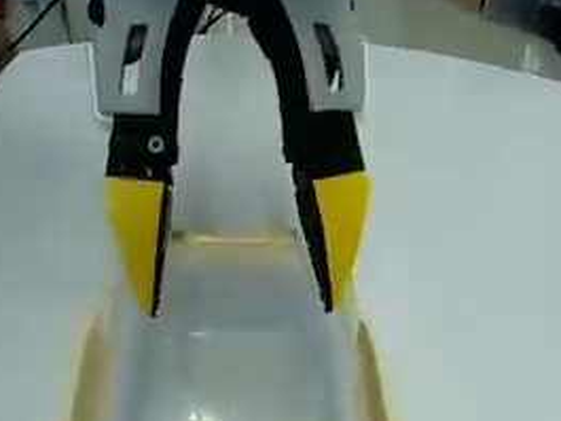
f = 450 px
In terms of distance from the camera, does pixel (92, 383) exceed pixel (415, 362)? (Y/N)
N.
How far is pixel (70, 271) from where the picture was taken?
0.271 m.
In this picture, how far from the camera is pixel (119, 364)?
0.226 m.
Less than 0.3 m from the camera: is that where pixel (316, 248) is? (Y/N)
Y.
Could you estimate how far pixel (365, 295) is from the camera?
0.285 m.
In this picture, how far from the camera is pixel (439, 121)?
0.481 m.
